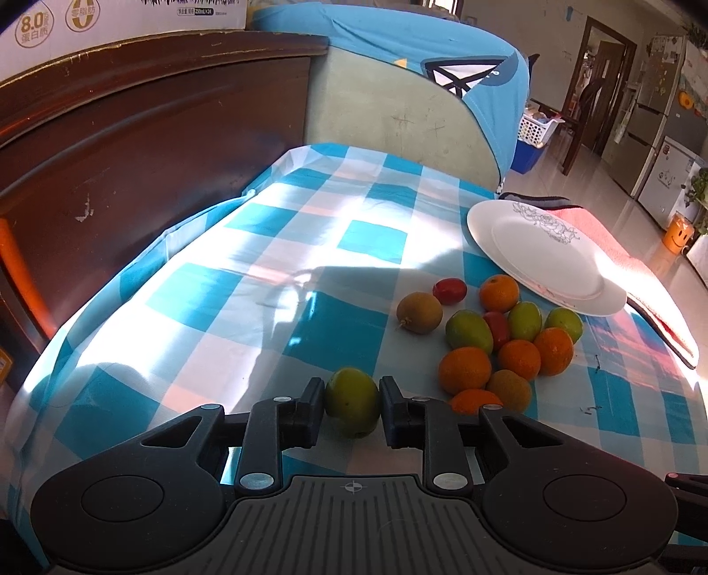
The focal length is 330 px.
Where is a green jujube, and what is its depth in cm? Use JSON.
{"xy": [353, 401], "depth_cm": 13.2}
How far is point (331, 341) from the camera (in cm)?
20.7
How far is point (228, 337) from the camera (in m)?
0.199
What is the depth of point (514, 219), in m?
0.363
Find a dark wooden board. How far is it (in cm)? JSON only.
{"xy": [155, 133], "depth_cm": 18.1}
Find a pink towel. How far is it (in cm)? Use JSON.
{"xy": [620, 248], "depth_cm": 33.6}
